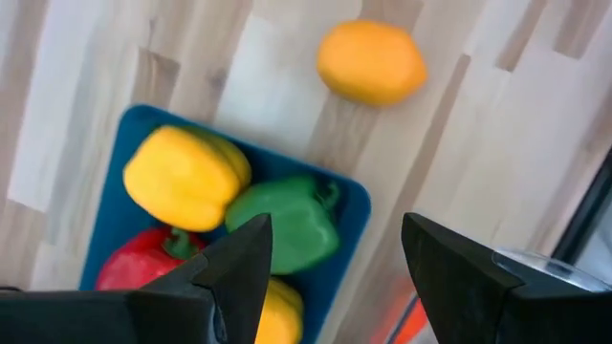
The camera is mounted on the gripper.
1. what side of the gripper is the green pepper at (290, 197) on, horizontally speaking, in this image?
left
2. Would a person carrying the red pepper at (160, 247) over to the green pepper at (290, 197) have to move it toward the right or the left side of the photo?
right
3. Looking at the picture, are the fingertips to the right or to the left of the blue tray at (124, 220)?
right
4. gripper goes 4.8 centimetres forward, fingertips past the red pepper at (160, 247)?
no
